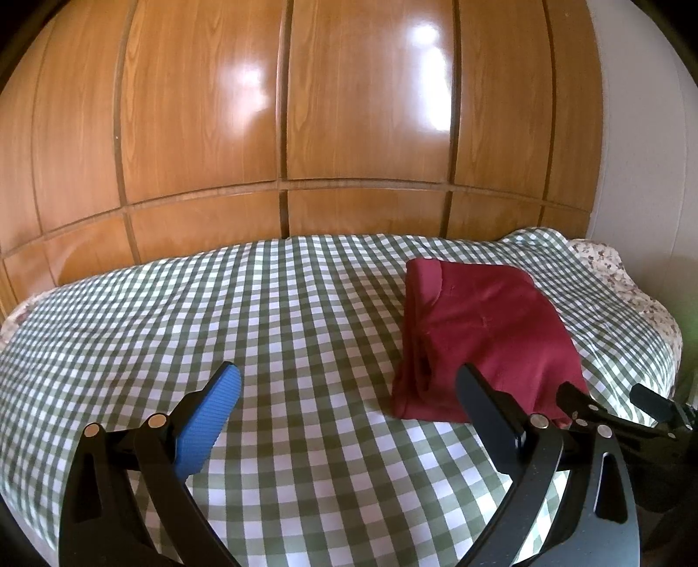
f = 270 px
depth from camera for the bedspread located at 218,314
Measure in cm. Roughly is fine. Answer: Looks like 36 cm.
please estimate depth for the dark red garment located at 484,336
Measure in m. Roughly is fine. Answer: Approximately 0.23 m.
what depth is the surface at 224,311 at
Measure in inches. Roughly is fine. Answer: About 15 in.
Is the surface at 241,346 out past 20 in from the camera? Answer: No.
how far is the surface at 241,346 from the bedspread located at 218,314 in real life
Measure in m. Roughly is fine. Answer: 0.08 m or so.
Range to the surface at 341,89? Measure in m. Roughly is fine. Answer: 0.44 m or so.
